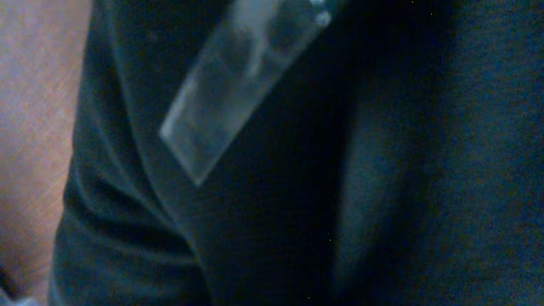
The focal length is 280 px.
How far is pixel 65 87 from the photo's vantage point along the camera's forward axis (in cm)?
15.1

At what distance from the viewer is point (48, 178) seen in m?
0.185

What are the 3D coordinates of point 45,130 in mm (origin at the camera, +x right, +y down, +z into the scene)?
(-140, -13, 170)

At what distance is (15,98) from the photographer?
0.561 ft

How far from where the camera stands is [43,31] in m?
0.144

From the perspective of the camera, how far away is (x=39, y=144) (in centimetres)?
17.7

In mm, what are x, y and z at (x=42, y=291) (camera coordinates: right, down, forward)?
(-204, 126, 246)

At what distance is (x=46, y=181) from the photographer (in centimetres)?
18.8

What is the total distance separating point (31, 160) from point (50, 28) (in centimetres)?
9.7

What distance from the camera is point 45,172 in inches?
7.27

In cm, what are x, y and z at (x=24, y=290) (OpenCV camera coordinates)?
(-23.2, 13.1, 25.9)

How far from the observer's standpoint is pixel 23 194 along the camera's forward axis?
205 millimetres

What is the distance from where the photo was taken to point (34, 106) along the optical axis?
16.7cm
